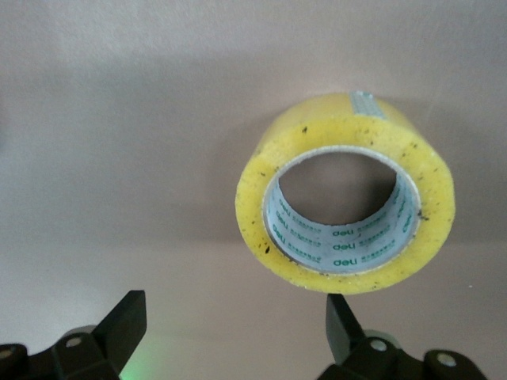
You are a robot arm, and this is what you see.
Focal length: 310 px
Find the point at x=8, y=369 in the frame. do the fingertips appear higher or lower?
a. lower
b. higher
b

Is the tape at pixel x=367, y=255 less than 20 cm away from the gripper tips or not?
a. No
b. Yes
b

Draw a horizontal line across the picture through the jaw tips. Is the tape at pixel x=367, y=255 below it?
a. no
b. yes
a

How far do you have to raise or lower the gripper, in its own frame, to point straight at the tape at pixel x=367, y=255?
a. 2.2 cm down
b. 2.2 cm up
b

